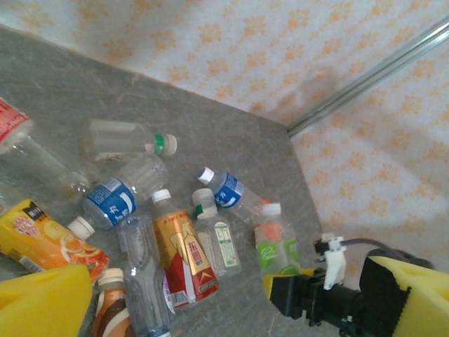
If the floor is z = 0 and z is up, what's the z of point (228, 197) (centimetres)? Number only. 5.2
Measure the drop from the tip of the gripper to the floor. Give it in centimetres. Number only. 34.3
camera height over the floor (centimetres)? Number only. 41.8
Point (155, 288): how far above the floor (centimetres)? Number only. 5.0
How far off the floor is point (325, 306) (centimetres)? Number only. 18.0
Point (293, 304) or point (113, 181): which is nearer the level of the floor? point (113, 181)
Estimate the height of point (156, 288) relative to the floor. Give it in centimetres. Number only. 5.1
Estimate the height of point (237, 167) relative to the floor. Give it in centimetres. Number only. 0.0
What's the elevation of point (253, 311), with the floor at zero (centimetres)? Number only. 0.0
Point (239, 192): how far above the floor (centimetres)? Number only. 6.3
